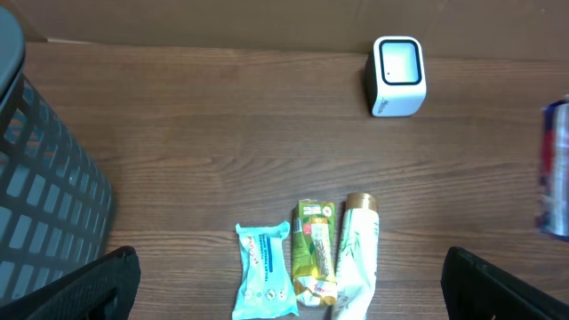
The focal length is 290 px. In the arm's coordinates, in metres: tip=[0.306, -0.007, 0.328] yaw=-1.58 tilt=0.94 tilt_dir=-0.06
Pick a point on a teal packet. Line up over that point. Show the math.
Teal packet: at (265, 301)
Spot straight below the gripper: (265, 298)
Offset right in the image ≈ 0.000 m
Offset up in the image ≈ -0.004 m
Image right, in the arm's axes = (cos(yaw), sin(yaw)) = (cos(-1.58), sin(-1.58)) = (-0.009, -1.000)
Image up, in the arm's axes = (-sin(yaw), cos(yaw)) = (1.000, -0.009)
Move = offset right × image right + offset up × image up = 0.000 × (-0.009, -1.000) + (-0.004) × (1.000, -0.009) = (-0.004, 0.000) m
Goal = tip + move = (0.306, -0.007) + (-0.004, 0.000) = (0.302, -0.007) m
Length of the move = √((-0.004)² + 0.000²) = 0.004 m
Lined up before moving (within 0.02 m)? 0.004 < 0.02, so yes
